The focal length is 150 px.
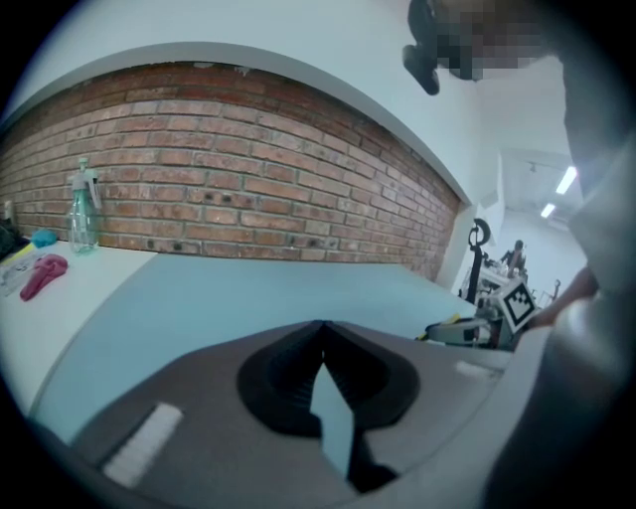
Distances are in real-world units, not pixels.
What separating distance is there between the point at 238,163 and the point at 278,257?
14.12 inches

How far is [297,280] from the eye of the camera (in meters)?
0.467

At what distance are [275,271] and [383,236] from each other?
1.931 feet

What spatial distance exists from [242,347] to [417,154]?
108.8 centimetres

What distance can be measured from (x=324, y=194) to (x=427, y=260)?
1.123 m

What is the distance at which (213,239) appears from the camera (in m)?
0.443

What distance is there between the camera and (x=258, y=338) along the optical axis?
75mm

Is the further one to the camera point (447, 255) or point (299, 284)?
point (447, 255)

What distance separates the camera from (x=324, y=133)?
0.478 metres

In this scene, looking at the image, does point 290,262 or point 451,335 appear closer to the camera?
point 451,335

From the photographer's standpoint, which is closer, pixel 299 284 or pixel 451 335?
pixel 451 335

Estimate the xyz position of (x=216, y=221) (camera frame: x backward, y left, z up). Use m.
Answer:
(-0.431, 0.339, 0.101)

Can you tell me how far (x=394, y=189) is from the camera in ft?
2.326

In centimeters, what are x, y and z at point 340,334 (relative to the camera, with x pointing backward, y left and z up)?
(-8.4, -1.2, -5.0)

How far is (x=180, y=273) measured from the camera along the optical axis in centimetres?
32.4

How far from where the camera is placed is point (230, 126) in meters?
0.347

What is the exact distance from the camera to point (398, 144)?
63.1 centimetres

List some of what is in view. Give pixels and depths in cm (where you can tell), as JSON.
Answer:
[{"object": "red-brown brick wall", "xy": [248, 189], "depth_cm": 44.4}, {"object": "spray bottle", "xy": [83, 209]}]
